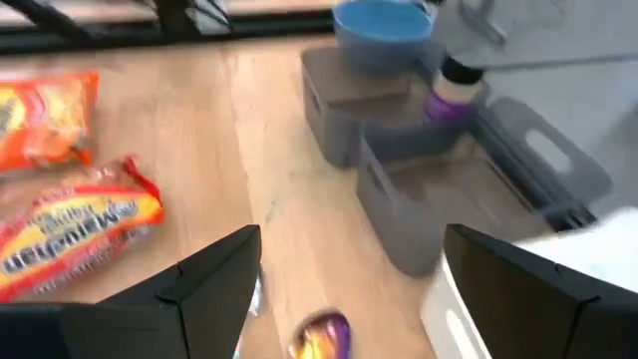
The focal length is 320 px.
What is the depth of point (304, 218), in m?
0.32
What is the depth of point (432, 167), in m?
0.38
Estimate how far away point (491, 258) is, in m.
0.08
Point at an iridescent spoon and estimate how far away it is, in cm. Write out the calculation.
Pixel: (322, 340)
Edge pixels: (295, 335), (350, 335)
Size in pixels = 350 - 295 = 55 px
True size ≈ 4.3 cm
Depth = focal length · true size / size in pixels = 320 · 4.3 / 55 = 25.0 cm
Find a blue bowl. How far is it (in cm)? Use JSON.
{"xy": [382, 28], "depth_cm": 52.9}
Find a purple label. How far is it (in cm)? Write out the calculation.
Pixel: (444, 111)
Edge pixels: (425, 105), (464, 116)
Size in pixels = √((464 - 425)² + (116 - 105)²) = 41 px
True size ≈ 4.5 cm
Depth = focal length · true size / size in pixels = 320 · 4.5 / 41 = 35.1 cm
